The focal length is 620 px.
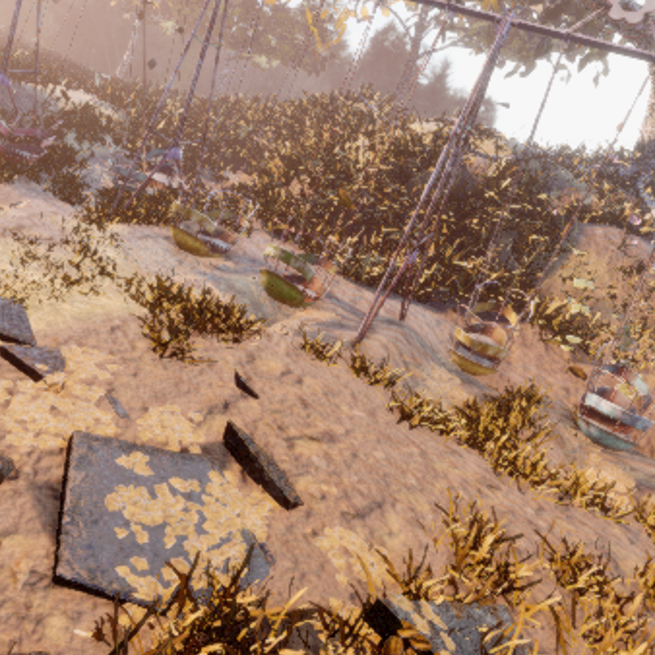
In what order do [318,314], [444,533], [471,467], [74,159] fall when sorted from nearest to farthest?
[444,533] → [471,467] → [318,314] → [74,159]

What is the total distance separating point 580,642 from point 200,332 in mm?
5757

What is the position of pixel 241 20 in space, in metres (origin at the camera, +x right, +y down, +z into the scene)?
(-6.77, -24.05, 45.93)

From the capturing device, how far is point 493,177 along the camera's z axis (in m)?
18.5

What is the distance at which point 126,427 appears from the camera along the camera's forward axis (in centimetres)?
624

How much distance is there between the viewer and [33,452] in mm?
5368

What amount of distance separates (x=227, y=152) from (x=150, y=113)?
11.8ft

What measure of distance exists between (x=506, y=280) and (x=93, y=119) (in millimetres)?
15619

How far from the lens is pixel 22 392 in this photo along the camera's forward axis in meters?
6.09

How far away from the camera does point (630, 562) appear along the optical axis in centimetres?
762

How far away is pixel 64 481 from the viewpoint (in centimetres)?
506

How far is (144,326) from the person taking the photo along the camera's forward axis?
8.57 m

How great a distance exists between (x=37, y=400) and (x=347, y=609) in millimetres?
3449

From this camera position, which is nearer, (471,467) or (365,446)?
(365,446)

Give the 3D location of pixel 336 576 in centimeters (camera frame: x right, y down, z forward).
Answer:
(5, 204, 540)

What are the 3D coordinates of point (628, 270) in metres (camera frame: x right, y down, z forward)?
(8.26, -1.67, 17.68)

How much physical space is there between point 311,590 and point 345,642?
520mm

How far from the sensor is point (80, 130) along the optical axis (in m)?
19.3

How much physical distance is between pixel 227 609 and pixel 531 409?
25.3ft

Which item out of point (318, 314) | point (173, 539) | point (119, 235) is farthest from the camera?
point (318, 314)

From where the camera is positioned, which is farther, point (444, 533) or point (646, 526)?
point (646, 526)

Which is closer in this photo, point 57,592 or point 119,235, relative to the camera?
point 57,592

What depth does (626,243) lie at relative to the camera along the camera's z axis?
18530mm
